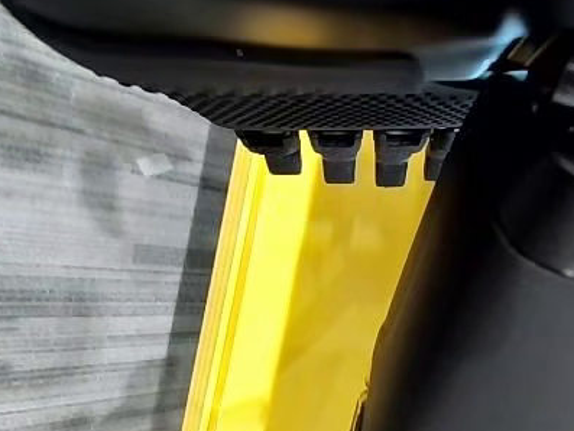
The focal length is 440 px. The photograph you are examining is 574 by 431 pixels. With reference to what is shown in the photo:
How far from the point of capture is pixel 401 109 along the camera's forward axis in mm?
86

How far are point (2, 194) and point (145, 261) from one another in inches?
7.29

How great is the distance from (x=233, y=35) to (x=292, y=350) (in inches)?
22.51

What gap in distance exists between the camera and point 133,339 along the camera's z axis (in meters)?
0.695

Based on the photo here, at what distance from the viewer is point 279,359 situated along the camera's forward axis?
0.584 meters

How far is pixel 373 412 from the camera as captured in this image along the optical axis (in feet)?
0.286

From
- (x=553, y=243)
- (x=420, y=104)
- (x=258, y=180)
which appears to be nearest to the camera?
(x=553, y=243)

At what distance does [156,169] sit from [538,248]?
2.144ft

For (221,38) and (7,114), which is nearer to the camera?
(221,38)

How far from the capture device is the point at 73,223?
0.626 m

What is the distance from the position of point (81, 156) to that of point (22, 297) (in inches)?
7.35

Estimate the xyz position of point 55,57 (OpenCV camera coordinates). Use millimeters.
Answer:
(-268, -188, 581)

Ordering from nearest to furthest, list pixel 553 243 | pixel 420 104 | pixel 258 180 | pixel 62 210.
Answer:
1. pixel 553 243
2. pixel 420 104
3. pixel 258 180
4. pixel 62 210

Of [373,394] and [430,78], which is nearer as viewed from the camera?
[430,78]

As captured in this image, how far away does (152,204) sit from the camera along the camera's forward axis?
67.3 centimetres

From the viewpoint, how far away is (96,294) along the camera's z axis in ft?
2.153

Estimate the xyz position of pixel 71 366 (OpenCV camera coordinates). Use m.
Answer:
(-0.283, 0.204, 0.657)

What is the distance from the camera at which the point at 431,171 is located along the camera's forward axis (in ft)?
0.504

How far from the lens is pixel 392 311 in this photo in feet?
0.275

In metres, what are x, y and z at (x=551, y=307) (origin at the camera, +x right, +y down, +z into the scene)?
(0.038, 0.013, 0.056)

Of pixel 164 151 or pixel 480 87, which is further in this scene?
pixel 164 151

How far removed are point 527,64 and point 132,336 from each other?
71.3cm

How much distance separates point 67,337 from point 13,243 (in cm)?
14.3
